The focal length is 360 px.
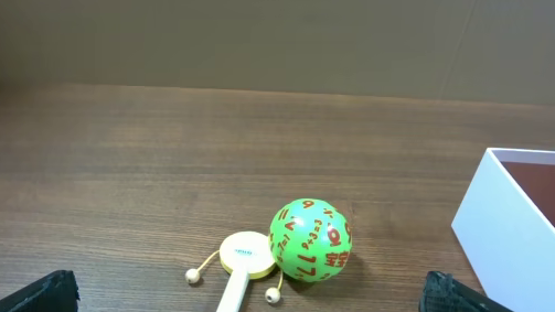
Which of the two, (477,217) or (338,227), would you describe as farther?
(477,217)

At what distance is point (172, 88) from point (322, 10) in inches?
11.06

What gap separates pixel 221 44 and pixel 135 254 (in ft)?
1.270

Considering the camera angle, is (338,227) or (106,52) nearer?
(338,227)

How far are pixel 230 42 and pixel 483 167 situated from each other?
41.6cm

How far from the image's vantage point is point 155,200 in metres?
0.374

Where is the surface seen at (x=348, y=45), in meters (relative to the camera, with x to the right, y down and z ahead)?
(0.111, -0.176, 0.583)

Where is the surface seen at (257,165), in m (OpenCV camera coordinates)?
(-0.025, 0.012, 0.436)

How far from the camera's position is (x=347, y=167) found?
0.446m

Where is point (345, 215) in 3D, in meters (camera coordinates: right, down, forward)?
(0.069, 0.061, 0.372)

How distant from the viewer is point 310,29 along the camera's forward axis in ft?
1.868

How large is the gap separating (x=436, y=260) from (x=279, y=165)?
0.196 metres

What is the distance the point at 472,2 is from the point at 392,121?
0.207 meters

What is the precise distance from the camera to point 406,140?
1.659ft

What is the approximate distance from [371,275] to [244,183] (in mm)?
168

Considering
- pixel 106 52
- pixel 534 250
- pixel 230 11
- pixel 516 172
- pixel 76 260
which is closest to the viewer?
pixel 534 250

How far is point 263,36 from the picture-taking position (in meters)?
0.576

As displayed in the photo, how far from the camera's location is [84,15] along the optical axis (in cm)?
55.9

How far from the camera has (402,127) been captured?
1.769 ft

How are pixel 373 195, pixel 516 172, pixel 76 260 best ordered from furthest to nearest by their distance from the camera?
pixel 373 195
pixel 516 172
pixel 76 260

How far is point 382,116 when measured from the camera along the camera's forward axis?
0.564 meters

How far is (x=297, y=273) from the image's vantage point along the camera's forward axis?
0.272 meters

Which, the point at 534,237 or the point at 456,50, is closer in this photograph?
the point at 534,237
